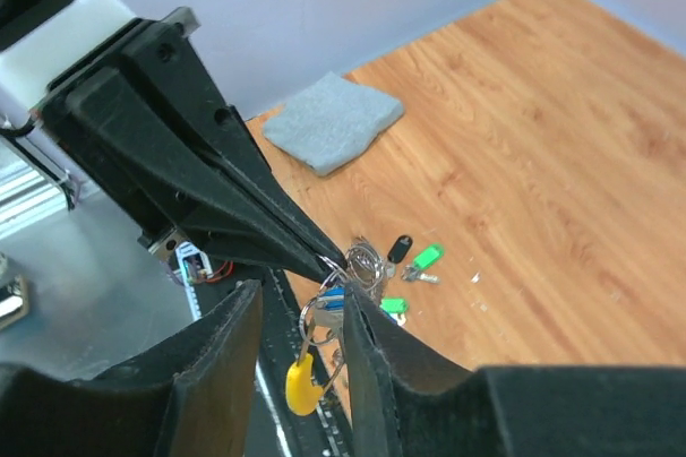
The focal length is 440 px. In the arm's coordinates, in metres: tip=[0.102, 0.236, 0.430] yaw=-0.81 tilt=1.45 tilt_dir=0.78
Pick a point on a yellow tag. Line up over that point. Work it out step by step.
Yellow tag: at (305, 395)
Going straight down, the gripper lands at: (391, 451)
Gap right in the image ≈ -0.019 m
Gap up in the image ≈ -0.014 m (measured parallel to the ground, though from here the point appears above the landing spot)
Image right, in the arm's axes = (cos(yaw), sin(yaw)) = (cos(-0.81), sin(-0.81)) = (0.689, -0.724)
Image up, in the arm's axes = (-sin(yaw), cos(yaw)) = (0.724, 0.689)
Move = gap right · image right + gap up · image up = -0.019 · (0.689, -0.724) + (-0.014) · (0.724, 0.689) = (-0.023, 0.004) m
Goal = tip + move = (0.102, 0.236) + (-0.023, 0.004) = (0.079, 0.240) m
Distance to move = √((-0.023)² + 0.004²) = 0.023 m
Already lined up (within 0.02 m)? 0.023 ≥ 0.02, so no
